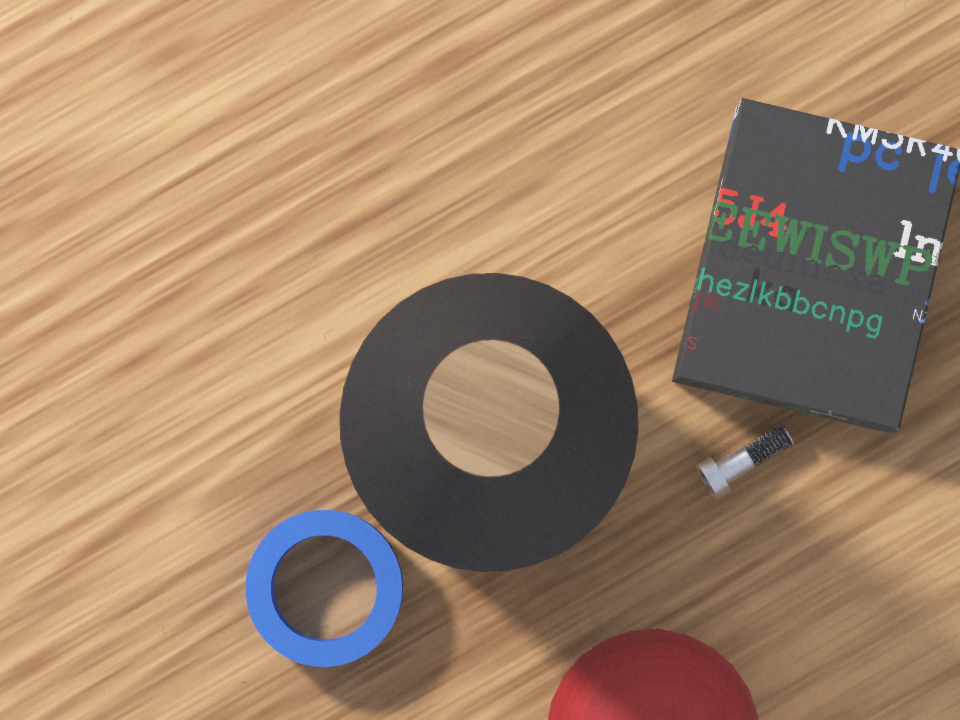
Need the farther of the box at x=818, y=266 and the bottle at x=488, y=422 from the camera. box
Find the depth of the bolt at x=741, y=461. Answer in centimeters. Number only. 105.1
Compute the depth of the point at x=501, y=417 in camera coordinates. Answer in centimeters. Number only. 76.0
